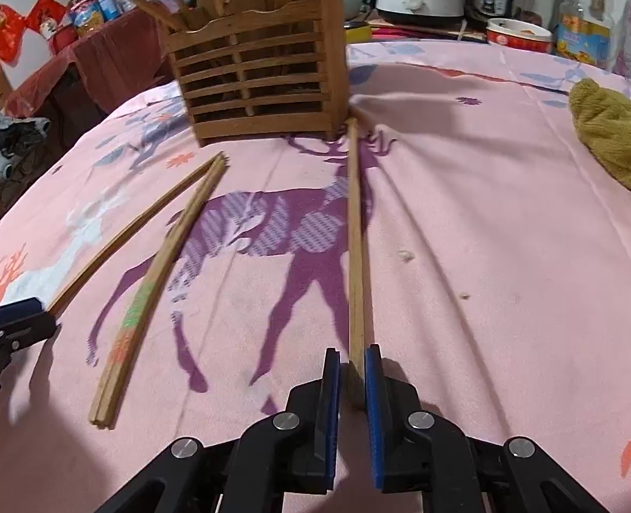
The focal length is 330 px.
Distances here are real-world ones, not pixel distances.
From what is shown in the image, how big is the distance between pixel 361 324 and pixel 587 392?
103 mm

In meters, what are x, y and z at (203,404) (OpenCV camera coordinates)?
(-0.049, 0.061, 0.122)

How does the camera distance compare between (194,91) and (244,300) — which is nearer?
(244,300)

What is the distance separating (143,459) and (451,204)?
20.1 centimetres

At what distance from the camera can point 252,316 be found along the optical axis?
148 millimetres

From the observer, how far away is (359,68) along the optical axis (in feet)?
1.195

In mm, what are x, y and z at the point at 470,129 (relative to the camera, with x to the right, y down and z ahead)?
(123, -106, 230)

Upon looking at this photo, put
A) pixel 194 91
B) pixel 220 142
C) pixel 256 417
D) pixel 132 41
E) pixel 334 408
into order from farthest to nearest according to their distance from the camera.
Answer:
1. pixel 132 41
2. pixel 220 142
3. pixel 194 91
4. pixel 256 417
5. pixel 334 408

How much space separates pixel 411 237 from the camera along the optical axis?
15.8cm

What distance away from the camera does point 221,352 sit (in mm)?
138

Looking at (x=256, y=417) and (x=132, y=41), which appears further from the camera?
(x=132, y=41)

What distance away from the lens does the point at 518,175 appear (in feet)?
0.602

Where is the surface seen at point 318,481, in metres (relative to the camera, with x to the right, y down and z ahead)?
(-0.001, 0.052, 0.062)

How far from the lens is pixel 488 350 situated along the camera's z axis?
0.370ft

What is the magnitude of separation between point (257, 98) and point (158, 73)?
2.013m

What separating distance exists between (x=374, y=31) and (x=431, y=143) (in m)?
0.674

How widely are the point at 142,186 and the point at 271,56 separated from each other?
6.15 inches

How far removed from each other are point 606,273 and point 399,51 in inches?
16.77

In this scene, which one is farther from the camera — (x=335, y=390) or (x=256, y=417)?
(x=256, y=417)

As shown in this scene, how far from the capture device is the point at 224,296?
0.159m

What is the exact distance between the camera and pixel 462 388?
105 millimetres

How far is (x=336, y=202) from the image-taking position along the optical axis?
19.0 centimetres

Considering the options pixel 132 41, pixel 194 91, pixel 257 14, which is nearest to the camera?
pixel 257 14
